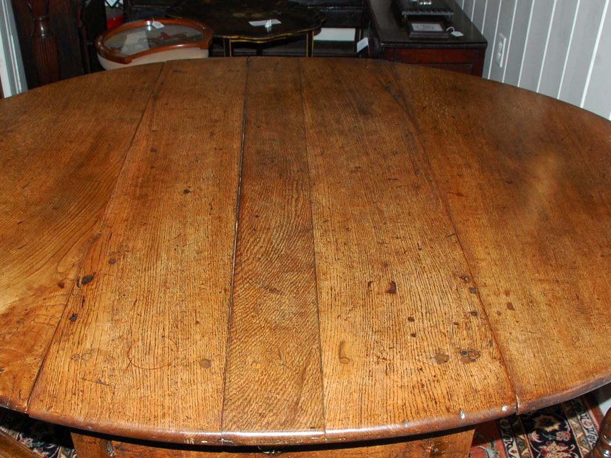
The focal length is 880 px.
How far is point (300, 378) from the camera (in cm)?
125.0
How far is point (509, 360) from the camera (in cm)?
127.3
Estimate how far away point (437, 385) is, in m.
1.241
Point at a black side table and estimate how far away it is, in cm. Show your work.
Location: (248, 11)
Endpoints: (168, 9), (321, 25)
Size in the image = √((321 − 168)² + (25 − 9)²) = 154 px
Physical size ≈ 69.4 cm
Distance from the camera = focal length × physical size ÷ size in the image = 880 × 69.4 ÷ 154 = 396.6 cm
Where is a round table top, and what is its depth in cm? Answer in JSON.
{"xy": [274, 253], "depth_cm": 149.1}
